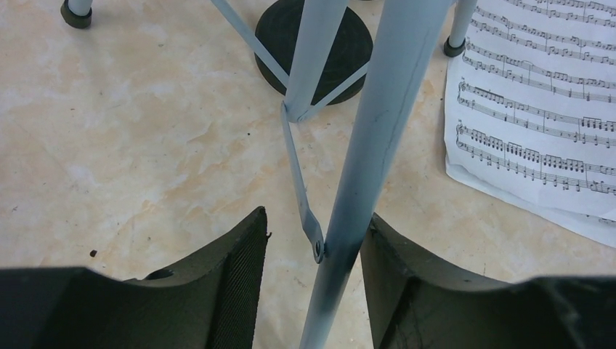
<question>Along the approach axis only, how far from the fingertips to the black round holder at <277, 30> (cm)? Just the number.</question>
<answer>19</answer>
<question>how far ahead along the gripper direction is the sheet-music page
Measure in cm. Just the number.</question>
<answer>20</answer>
